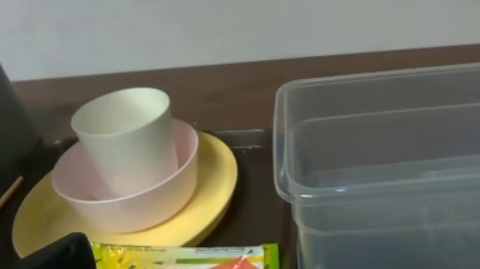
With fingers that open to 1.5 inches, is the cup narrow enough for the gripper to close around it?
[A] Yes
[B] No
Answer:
[B]
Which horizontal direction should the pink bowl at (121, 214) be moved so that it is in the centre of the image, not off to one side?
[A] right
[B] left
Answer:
[A]
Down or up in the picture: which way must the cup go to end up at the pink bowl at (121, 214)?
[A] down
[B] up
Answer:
[A]
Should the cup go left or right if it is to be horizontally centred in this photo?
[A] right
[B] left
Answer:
[A]
